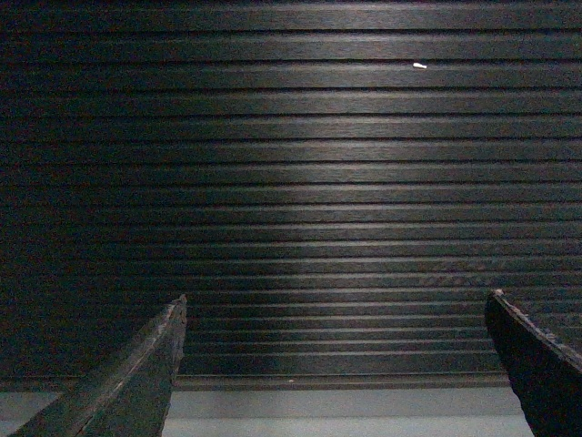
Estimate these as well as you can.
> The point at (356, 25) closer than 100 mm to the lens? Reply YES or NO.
NO
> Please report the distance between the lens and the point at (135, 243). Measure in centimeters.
roughly 38.0 cm
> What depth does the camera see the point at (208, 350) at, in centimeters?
roughly 46.2 cm
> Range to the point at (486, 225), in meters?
roughly 0.376 m
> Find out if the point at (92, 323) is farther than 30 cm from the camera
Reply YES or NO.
YES
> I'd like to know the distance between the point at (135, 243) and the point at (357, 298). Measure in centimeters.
roughly 25.3 cm
